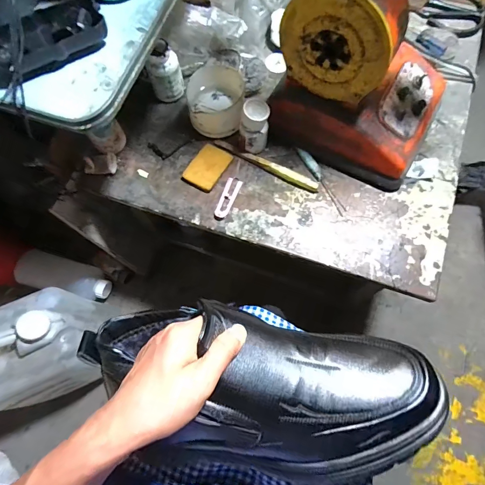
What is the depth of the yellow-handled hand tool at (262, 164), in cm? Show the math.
Opposite edges: (213, 141), (318, 189)
Real span parallel to the image plane ≈ 17.8 cm
Apparent span = √((318 − 213)² + (189 − 141)²) = 115 px
Focal length ≈ 330 px
Distance = focal length × real span / apparent span = 330 × 17.8 / 115 = 51.1 cm
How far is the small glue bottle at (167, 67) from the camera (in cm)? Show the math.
Opposite edges: (157, 40), (177, 100)
Real span parallel to the image plane ≈ 9.9 cm
Apparent span = √((177 − 157)² + (100 − 40)²) = 63 px
Distance = focal length × real span / apparent span = 330 × 9.9 / 63 = 51.9 cm
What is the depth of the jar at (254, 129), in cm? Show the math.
Opposite edges: (258, 97), (251, 153)
Real span parallel to the image plane ≈ 8.4 cm
Apparent span = √((258 − 251)² + (153 − 97)²) = 56 px
Distance = focal length × real span / apparent span = 330 × 8.4 / 56 = 49.5 cm
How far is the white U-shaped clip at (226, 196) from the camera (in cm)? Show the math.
Opposite edges: (236, 178), (216, 219)
Real span parallel to the image plane ≈ 6.9 cm
Apparent span = √((236 − 216)² + (219 − 178)²) = 46 px
Distance = focal length × real span / apparent span = 330 × 6.9 / 46 = 49.5 cm
